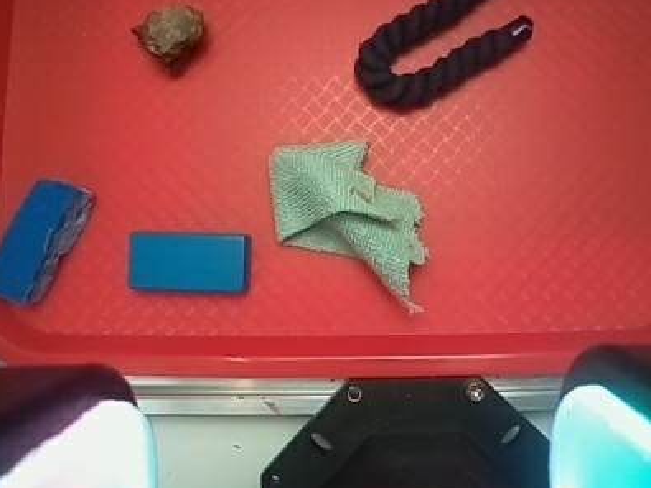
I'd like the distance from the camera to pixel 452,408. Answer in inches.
11.2
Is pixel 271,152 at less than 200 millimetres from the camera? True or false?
false
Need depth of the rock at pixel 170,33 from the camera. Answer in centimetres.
29.5
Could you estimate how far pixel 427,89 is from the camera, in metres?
0.304
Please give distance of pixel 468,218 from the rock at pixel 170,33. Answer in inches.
7.8
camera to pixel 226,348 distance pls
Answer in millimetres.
309
